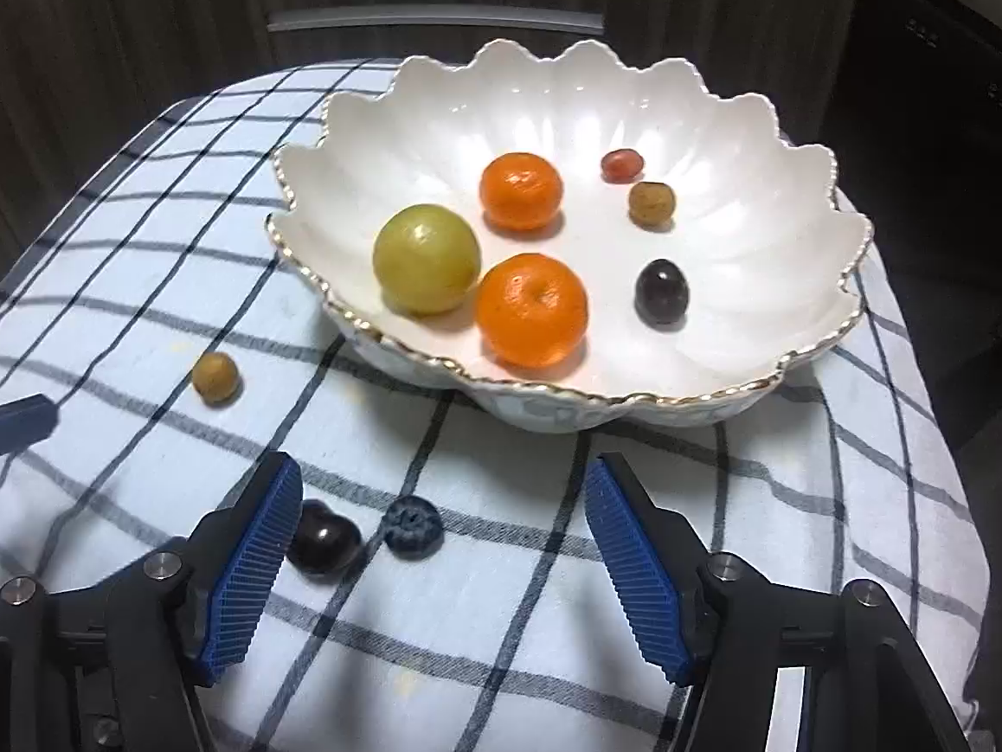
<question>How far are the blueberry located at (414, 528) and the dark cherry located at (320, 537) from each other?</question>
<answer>Approximately 32 millimeters</answer>
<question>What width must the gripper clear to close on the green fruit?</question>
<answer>Approximately 46 millimeters</answer>
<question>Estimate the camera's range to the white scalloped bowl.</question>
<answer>Approximately 272 millimeters</answer>
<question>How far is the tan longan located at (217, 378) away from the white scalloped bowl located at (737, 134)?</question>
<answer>Approximately 313 millimeters</answer>
